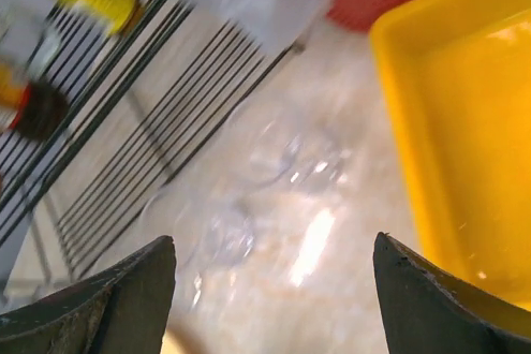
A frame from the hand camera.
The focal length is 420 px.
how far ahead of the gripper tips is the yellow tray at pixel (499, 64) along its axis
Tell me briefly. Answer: 220 millimeters more.
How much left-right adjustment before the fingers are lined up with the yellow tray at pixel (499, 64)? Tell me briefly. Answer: From here, 181 millimeters right.
